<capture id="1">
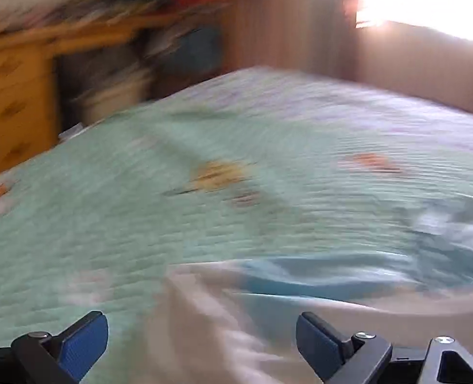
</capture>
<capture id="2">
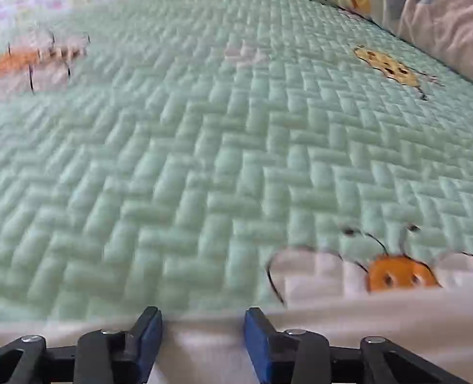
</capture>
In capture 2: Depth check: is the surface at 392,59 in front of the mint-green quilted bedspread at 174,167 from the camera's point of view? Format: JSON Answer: {"result": false}
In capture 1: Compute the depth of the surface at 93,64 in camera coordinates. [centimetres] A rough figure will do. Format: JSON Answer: {"result_cm": 186}
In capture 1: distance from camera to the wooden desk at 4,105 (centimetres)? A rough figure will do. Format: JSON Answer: {"result_cm": 104}
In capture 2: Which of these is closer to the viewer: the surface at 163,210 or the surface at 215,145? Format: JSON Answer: {"result": "surface at 163,210"}
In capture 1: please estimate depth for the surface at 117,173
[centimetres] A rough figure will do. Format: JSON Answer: {"result_cm": 51}
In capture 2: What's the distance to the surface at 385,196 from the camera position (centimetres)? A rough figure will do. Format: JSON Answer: {"result_cm": 23}
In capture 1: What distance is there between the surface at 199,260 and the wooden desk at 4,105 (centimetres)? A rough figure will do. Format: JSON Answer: {"result_cm": 109}
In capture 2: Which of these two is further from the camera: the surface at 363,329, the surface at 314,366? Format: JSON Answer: {"result": "surface at 363,329"}
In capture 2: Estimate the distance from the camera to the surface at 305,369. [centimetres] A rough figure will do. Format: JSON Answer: {"result_cm": 8}
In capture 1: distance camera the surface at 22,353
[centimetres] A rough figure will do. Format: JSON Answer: {"result_cm": 7}
